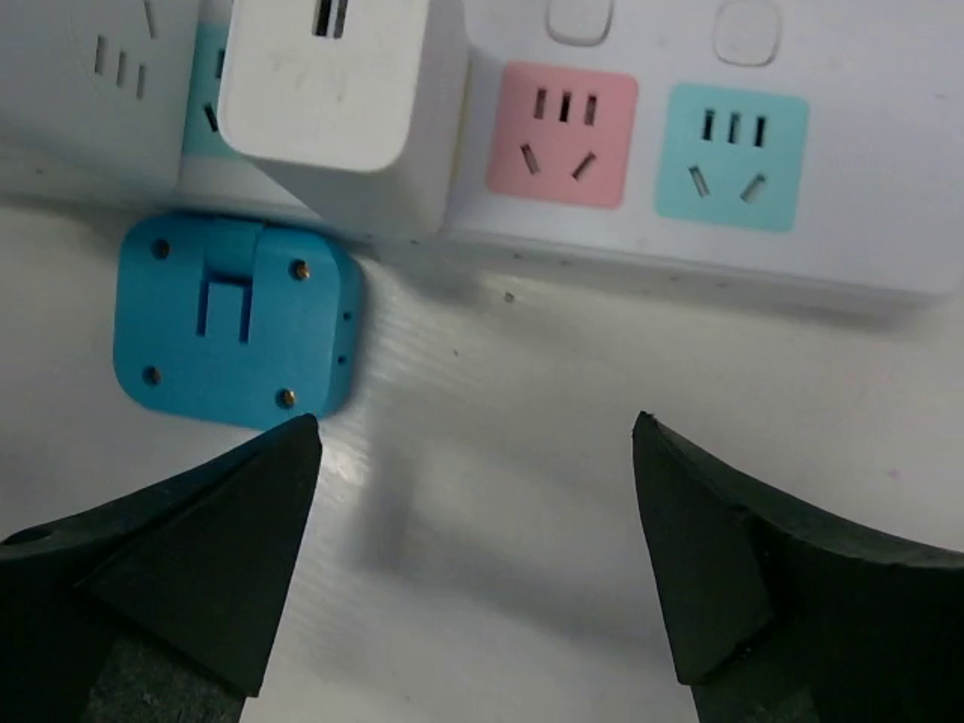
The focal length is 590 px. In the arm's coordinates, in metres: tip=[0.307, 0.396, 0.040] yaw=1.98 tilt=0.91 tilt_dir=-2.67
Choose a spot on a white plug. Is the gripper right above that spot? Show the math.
White plug: pixel (342, 91)
Where the gripper would land: (484, 424)
Error right in the picture ≈ -0.013 m
Error up in the picture ≈ 0.058 m
Picture right, in the arm's axes = (cos(yaw), sin(yaw)) = (cos(1.98), sin(1.98)) = (-0.398, 0.917)
Picture up, in the arm's axes = (-sin(yaw), cos(yaw)) = (-0.917, -0.398)
Move = error right · picture right + error up · picture up = -0.013 · (-0.398, 0.917) + 0.058 · (-0.917, -0.398) = (-0.048, -0.035) m
Goal = tip + move = (0.307, 0.396) + (-0.048, -0.035) = (0.259, 0.361) m
Length of the move = √((-0.048)² + (-0.035)²) = 0.059 m
Lined up (within 0.02 m)? 0.059 ≥ 0.02, so no
